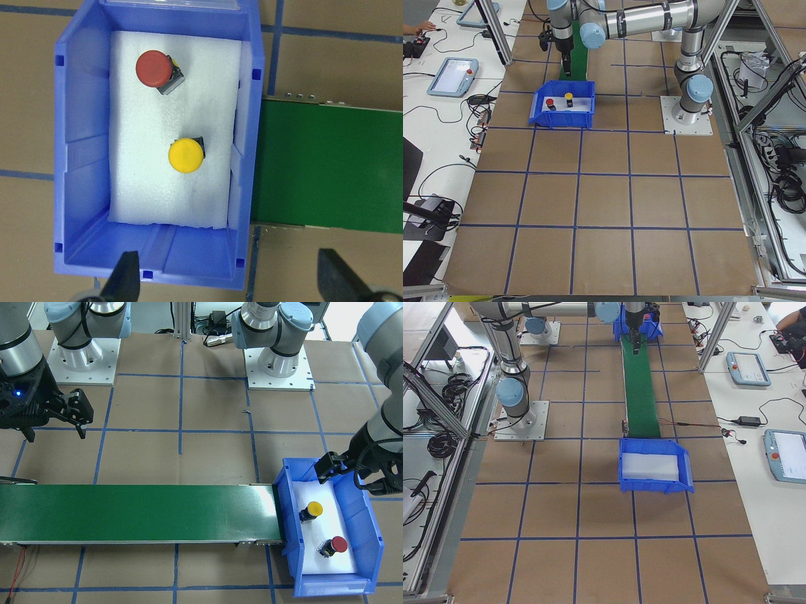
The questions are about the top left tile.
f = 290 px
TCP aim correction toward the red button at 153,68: left 0.066m, then up 0.128m
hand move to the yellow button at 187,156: left 0.031m, then up 0.035m, then forward 0.162m
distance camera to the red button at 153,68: 0.307m
